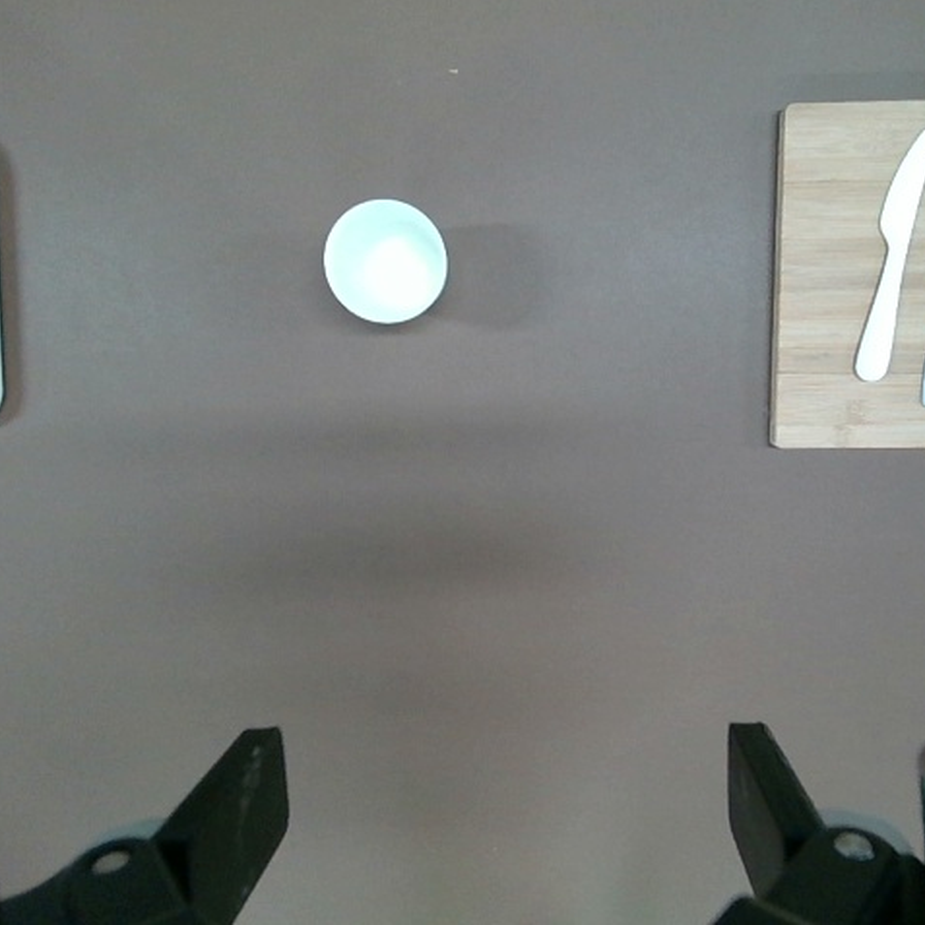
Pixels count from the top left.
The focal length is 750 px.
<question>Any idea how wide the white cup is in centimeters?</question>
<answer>about 7.6 centimetres</answer>
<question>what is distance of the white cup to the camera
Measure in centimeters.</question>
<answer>about 50.8 centimetres</answer>
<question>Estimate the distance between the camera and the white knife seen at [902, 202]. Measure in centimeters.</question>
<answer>about 51.7 centimetres</answer>
